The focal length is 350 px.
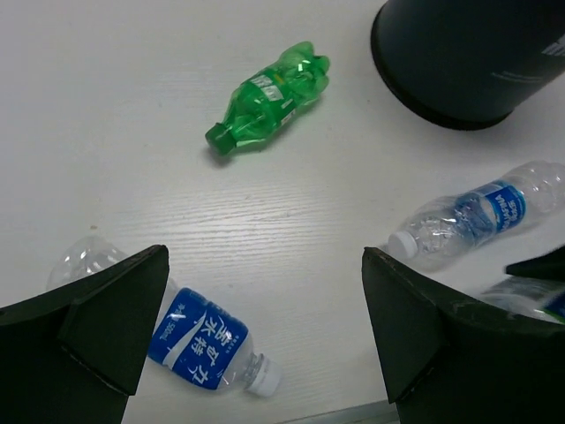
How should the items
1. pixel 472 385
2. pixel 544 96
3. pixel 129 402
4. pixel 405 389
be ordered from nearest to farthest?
pixel 472 385 < pixel 405 389 < pixel 129 402 < pixel 544 96

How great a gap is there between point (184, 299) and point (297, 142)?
0.723 feet

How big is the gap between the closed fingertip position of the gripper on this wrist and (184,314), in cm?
15.9

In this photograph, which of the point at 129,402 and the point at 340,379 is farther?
the point at 340,379

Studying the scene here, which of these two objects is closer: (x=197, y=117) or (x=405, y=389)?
(x=405, y=389)

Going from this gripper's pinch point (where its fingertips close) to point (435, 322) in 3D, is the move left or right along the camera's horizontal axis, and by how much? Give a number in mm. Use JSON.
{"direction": "right", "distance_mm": 41}

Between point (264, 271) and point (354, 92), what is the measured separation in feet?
0.839

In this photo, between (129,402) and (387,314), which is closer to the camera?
(387,314)

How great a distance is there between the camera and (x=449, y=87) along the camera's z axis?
1.303ft

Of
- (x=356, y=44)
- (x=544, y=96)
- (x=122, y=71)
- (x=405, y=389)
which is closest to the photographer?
(x=405, y=389)

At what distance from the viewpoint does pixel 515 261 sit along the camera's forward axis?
16.30 inches

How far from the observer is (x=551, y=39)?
0.311 metres

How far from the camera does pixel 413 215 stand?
0.402 metres

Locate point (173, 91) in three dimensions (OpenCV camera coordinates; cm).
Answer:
(-11.8, -14.3, 39.9)

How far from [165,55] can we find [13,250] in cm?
26.7

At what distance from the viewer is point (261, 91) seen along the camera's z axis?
1.153 feet

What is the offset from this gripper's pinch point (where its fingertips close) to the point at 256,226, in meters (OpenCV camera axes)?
(-0.015, -0.005, 0.223)

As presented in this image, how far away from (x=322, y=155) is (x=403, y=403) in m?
0.333

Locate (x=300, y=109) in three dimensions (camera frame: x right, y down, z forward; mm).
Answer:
(30, -128, 421)

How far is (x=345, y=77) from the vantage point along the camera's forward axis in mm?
445

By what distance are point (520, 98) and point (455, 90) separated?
0.265 ft

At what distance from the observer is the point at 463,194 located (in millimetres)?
378

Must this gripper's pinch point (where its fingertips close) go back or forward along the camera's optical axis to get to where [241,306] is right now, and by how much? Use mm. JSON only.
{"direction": "forward", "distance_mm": 198}

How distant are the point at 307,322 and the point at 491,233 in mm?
216

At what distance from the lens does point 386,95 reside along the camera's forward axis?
1.470 ft

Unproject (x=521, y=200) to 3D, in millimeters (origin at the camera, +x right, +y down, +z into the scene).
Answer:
(261, -16, 364)

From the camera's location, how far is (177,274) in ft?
1.134
